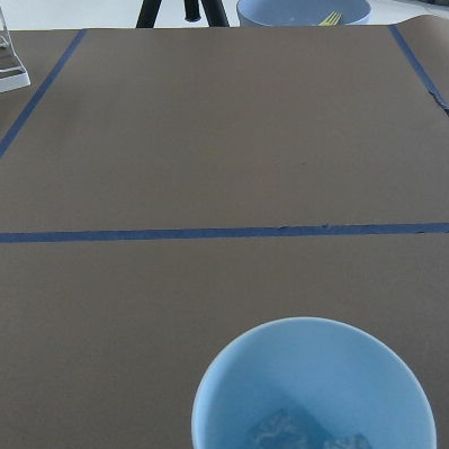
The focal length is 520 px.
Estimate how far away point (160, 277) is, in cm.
33.2
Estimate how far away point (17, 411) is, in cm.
26.1
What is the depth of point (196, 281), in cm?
32.9
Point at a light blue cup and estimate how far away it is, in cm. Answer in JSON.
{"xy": [315, 368], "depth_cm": 20.5}
